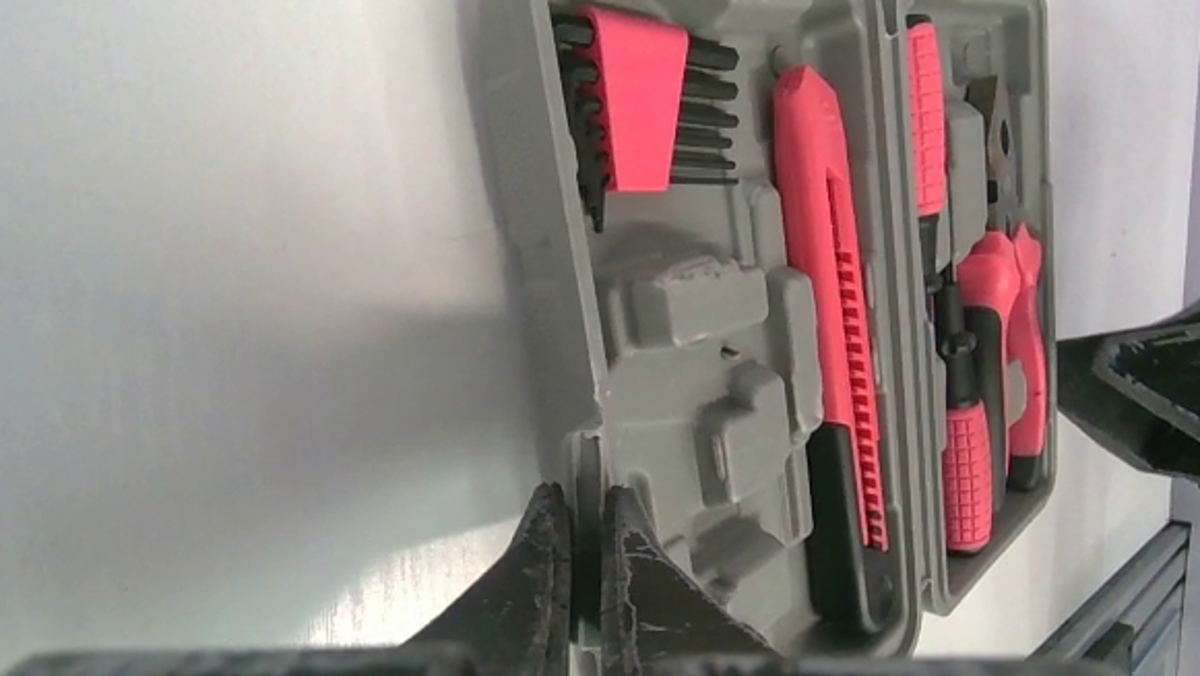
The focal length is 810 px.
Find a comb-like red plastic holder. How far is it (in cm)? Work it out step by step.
Position in the image: (639, 54)
Edge pixels: (636, 17), (636, 191)
Apparent size = 191 - 17 = 174 px
Physical size: about 3.3 cm
Depth = focal length * physical size / apparent size = 810 * 3.3 / 174 = 15.4 cm
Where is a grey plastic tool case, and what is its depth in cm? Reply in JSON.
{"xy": [674, 364], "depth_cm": 17.7}
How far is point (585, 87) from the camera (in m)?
0.155
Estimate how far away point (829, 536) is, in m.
0.224
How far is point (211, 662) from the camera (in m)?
0.034
